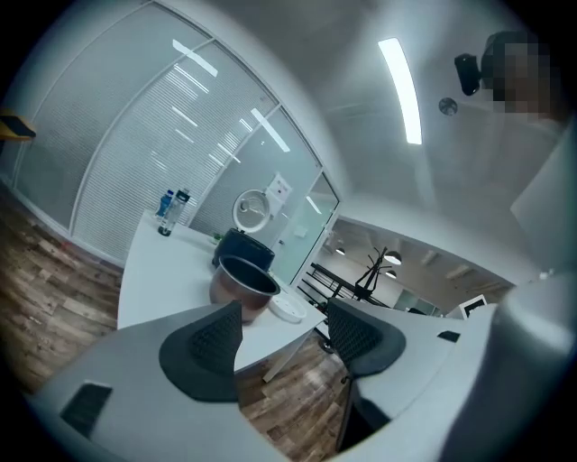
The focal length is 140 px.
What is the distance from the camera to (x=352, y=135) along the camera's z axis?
1.937 meters

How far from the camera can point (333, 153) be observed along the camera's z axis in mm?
2080

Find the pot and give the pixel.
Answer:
[242,281]

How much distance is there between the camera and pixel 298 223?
225.5 cm

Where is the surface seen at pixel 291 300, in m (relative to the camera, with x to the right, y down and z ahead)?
(0.025, 0.394, 0.754)

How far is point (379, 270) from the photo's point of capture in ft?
5.853

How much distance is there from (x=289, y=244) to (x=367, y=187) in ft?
6.843

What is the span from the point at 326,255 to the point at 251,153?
4763 mm

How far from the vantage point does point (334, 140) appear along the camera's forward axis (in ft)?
6.574

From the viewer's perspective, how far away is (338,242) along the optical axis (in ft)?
17.083

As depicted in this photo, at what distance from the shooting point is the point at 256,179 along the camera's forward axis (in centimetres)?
146.5

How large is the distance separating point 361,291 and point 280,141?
7.379ft

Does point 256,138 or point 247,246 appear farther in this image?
point 256,138

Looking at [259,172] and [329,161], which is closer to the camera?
[259,172]

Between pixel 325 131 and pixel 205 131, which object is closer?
pixel 205 131

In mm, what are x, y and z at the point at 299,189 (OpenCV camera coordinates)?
(178, -620, 1908)

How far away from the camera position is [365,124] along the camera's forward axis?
162.6 centimetres

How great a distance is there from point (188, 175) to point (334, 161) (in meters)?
2.188
